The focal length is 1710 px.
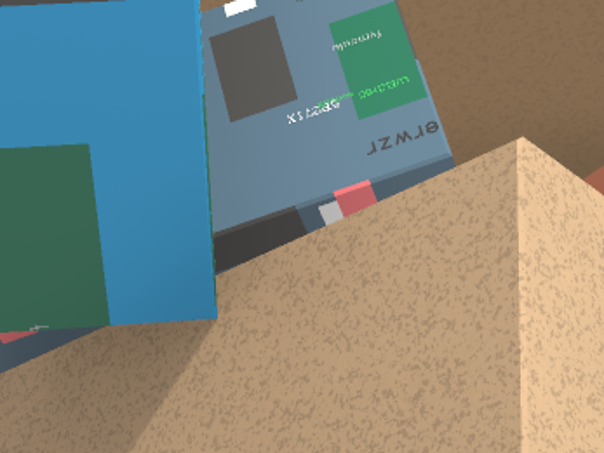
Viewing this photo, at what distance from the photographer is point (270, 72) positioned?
16.43 inches

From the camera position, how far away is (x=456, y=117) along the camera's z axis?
57.6 cm

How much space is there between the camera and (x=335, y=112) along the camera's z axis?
1.331 ft

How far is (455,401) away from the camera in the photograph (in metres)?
0.292

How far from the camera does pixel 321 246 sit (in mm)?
337

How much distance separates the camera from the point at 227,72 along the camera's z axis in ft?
1.381

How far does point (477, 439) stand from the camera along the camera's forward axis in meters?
0.285
